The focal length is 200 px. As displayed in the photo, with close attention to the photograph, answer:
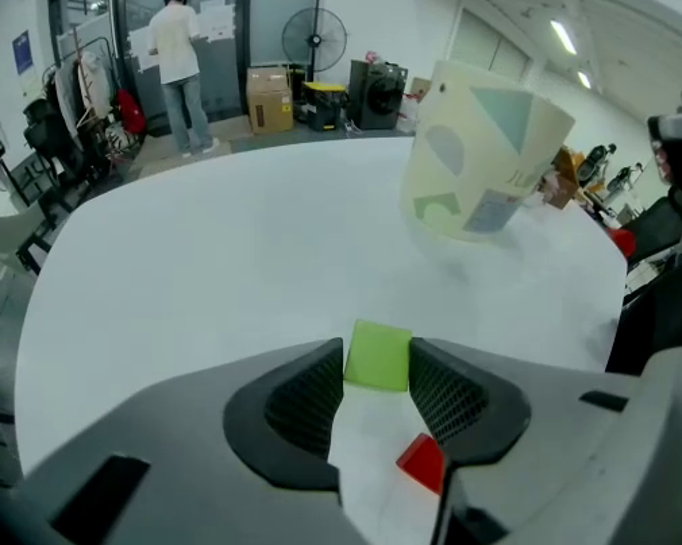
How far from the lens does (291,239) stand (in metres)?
0.227

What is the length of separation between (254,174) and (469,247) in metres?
0.335

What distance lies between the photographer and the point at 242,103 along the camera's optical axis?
221.9cm

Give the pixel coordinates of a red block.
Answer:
(423, 460)

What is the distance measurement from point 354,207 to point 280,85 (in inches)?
104.38

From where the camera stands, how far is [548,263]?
0.693 ft

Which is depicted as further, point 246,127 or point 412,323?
point 246,127

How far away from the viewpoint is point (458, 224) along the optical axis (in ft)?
0.724

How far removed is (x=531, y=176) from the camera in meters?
0.142

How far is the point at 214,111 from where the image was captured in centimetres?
215.6

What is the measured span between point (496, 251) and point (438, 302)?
0.422ft

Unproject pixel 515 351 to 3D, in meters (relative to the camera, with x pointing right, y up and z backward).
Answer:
(0.166, -0.085, -0.155)

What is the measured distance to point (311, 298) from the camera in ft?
0.626

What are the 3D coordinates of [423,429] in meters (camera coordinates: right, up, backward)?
(0.057, -0.123, -0.131)

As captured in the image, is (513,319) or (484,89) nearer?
(484,89)

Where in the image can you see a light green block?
[377,354]

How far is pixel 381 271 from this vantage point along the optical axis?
0.209 meters

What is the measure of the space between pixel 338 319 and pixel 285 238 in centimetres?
11.0

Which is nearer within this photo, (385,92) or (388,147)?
(388,147)
